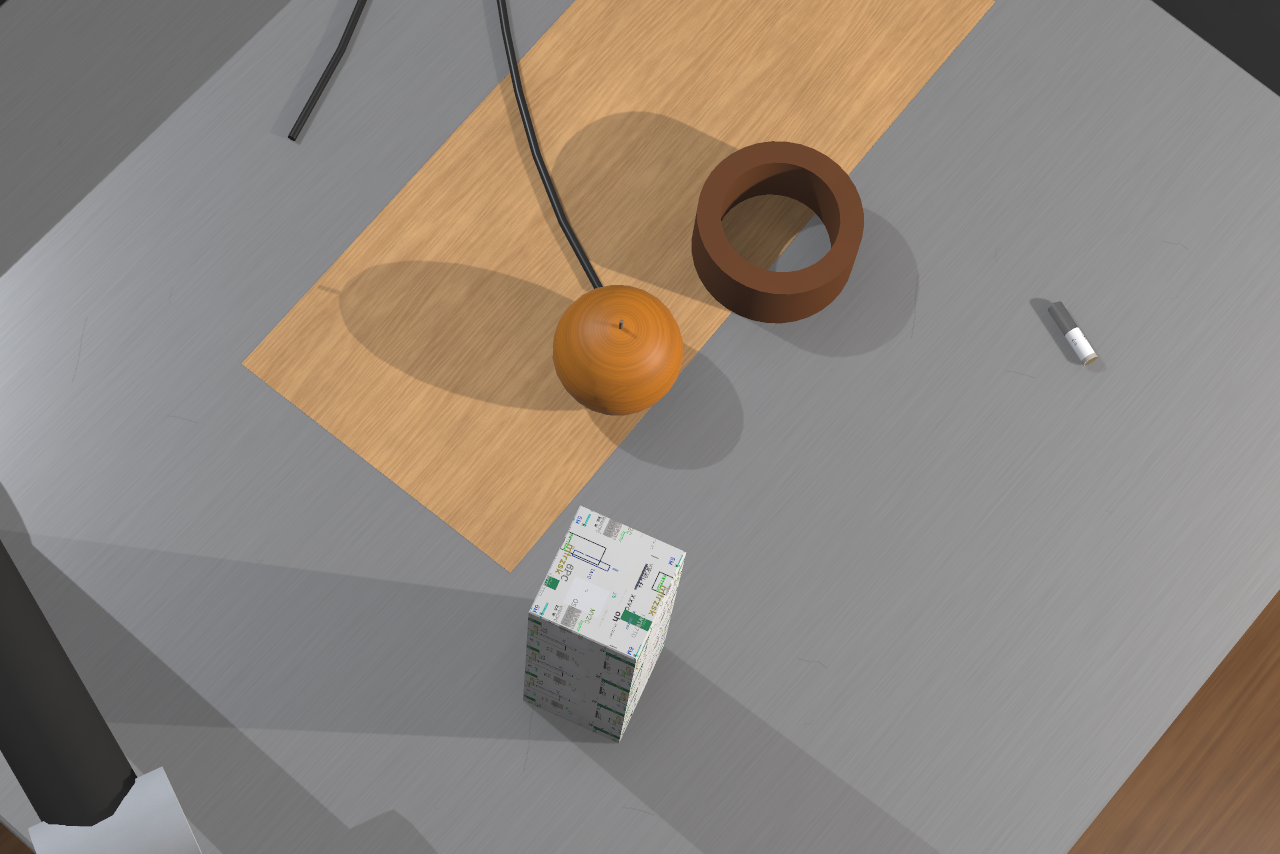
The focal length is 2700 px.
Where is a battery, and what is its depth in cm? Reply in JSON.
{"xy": [1072, 333], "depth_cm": 173.7}
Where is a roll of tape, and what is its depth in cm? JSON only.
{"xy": [792, 181], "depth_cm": 174.7}
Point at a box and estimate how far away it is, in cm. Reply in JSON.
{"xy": [600, 623], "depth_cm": 146.3}
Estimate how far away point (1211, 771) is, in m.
2.355
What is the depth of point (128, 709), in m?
1.628
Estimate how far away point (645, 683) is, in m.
1.641
